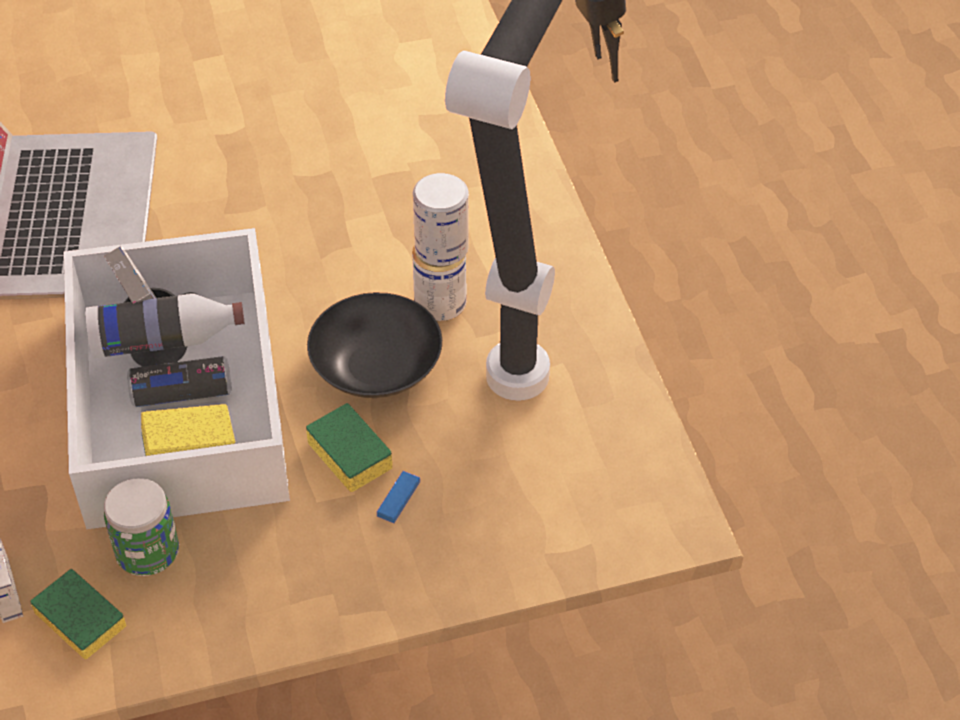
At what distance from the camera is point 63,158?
2.578m

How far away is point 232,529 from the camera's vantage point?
2154 mm

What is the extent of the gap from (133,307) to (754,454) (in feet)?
4.504

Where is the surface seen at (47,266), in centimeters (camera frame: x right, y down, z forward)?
(-62.3, -13.5, 243.2)

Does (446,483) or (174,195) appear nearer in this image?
(446,483)

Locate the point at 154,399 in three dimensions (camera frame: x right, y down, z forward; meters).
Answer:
(-0.434, 0.053, 2.251)

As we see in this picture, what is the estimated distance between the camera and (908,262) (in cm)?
346.8

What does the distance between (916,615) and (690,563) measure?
961mm

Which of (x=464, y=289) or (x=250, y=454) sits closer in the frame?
(x=250, y=454)

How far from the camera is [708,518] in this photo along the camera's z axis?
7.106ft

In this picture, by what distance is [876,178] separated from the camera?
3627 mm

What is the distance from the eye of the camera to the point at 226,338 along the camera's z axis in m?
2.358

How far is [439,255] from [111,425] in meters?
0.495

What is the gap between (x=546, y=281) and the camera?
7.046ft

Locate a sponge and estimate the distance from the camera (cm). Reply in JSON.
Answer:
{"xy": [186, 429], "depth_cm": 214.9}

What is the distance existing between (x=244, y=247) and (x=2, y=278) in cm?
36.7

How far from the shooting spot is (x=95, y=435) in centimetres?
224.7

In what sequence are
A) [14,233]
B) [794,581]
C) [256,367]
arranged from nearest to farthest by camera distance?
[256,367]
[14,233]
[794,581]
